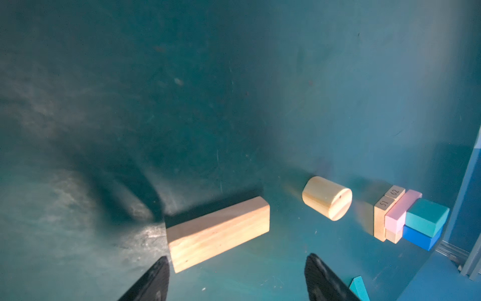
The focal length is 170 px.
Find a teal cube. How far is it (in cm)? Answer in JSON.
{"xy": [426, 215], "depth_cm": 21.5}
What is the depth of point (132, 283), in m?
0.112
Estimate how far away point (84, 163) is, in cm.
8.2
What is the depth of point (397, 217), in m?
0.228
